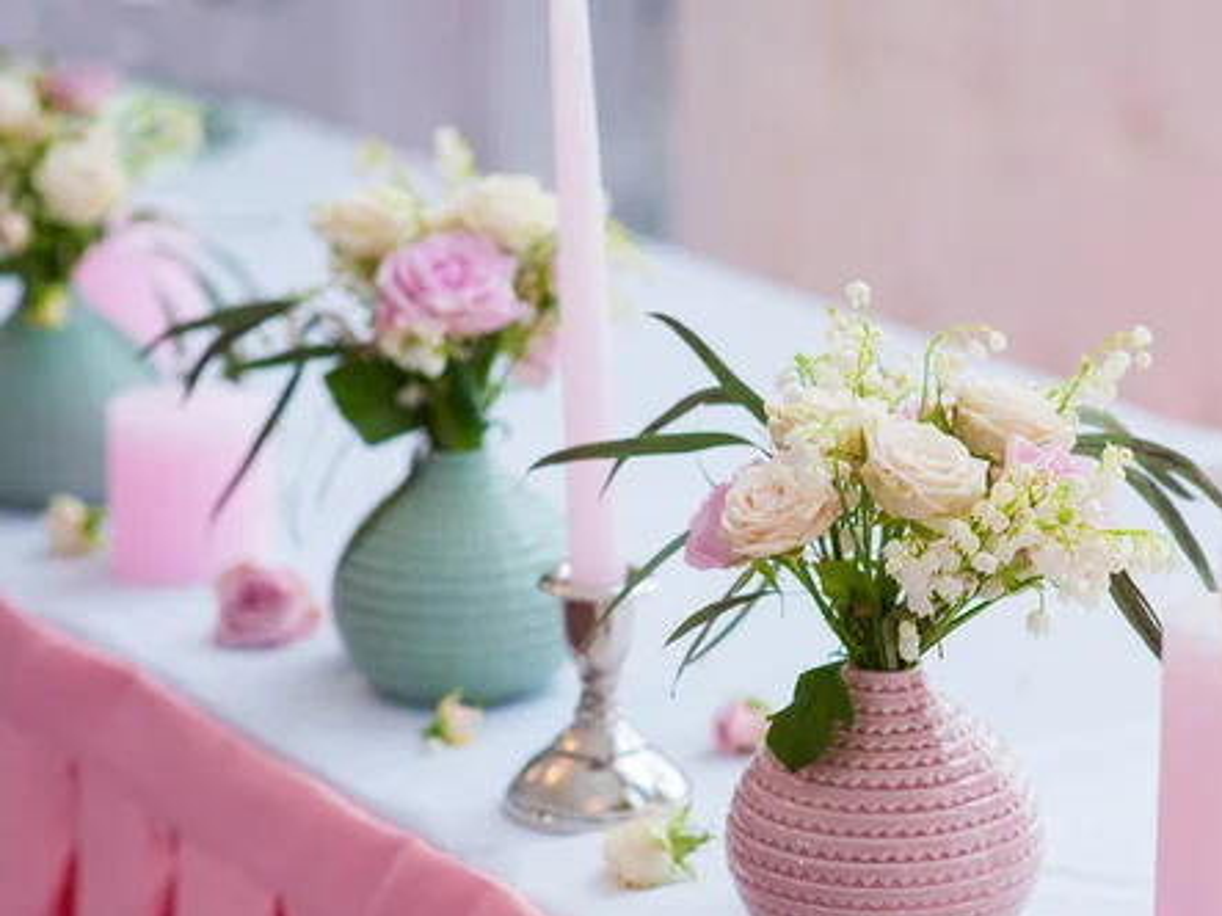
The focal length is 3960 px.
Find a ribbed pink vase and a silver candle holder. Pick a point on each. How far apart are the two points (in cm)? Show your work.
Ribbed pink vase: at (889, 840), depth ≈ 139.8 cm
Silver candle holder: at (597, 732), depth ≈ 160.5 cm
Offset across the image ≈ 11.9 cm
Depth offset = 160.5 − 139.8 = 20.7 cm
Straight-line distance = √(offset across the image² + depth offset²) = √(11.9² + 20.7²) = 23.9 cm
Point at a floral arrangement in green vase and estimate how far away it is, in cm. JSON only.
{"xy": [428, 384], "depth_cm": 172.1}
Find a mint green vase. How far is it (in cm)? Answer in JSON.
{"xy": [453, 586], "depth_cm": 170.5}
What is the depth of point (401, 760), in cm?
166.8
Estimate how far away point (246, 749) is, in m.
1.69
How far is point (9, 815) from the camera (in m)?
1.87
